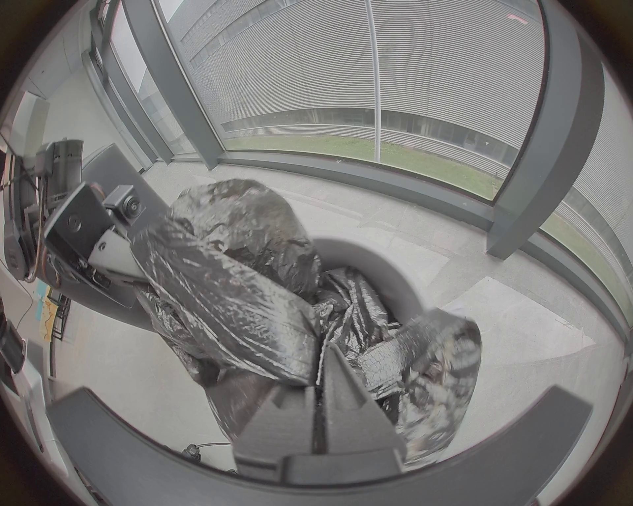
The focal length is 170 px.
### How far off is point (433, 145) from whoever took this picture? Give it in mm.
351 mm

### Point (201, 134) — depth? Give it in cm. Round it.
77 cm

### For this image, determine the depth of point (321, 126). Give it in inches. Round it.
20 in

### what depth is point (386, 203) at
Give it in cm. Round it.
48 cm

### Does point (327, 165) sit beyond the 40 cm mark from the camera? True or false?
true

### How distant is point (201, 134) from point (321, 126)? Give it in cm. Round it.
80 cm

